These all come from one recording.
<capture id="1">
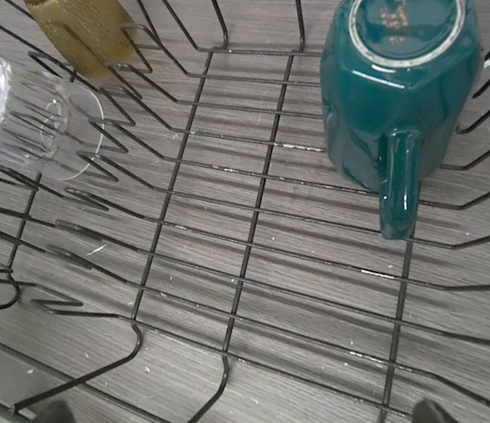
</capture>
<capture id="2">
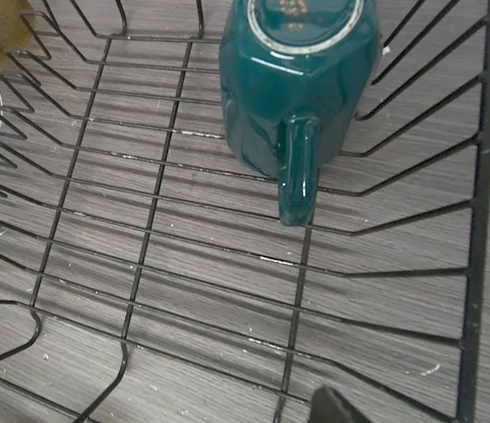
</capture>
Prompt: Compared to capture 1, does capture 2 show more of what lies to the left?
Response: no

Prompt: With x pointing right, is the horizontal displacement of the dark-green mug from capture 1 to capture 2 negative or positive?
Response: negative

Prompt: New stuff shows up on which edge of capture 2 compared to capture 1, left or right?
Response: right

